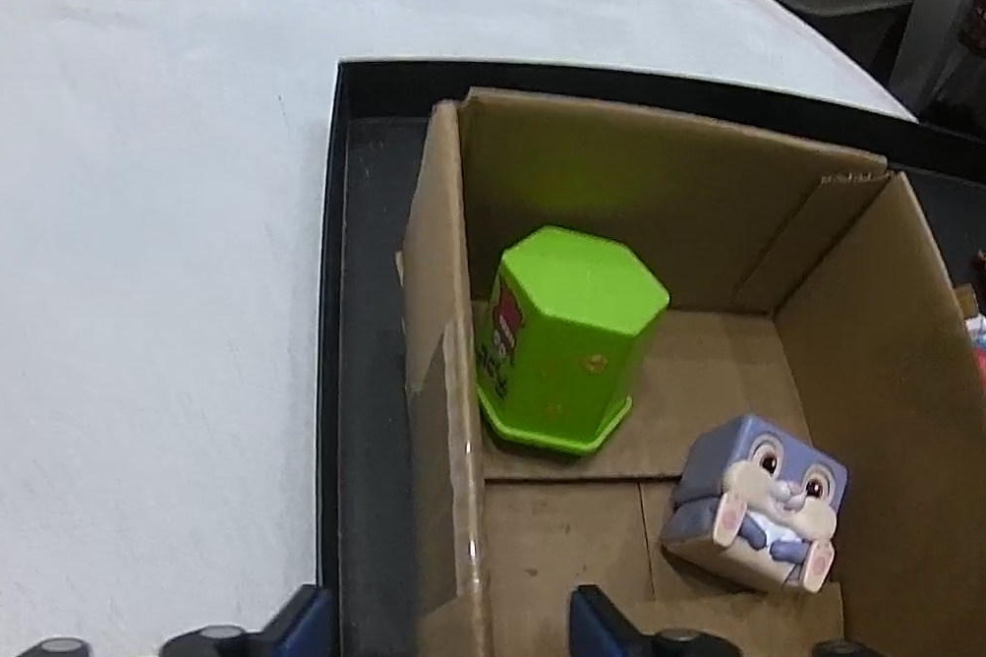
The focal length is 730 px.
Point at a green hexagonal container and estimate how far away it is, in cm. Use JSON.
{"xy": [564, 342], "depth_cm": 21.1}
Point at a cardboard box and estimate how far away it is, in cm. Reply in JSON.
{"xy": [903, 401], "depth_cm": 20.8}
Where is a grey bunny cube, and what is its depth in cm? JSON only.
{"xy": [761, 505], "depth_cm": 20.9}
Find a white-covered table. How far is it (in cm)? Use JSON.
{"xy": [19, 264], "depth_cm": 28.0}
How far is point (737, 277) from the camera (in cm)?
26.2
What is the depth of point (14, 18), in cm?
35.9
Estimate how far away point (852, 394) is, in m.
0.236
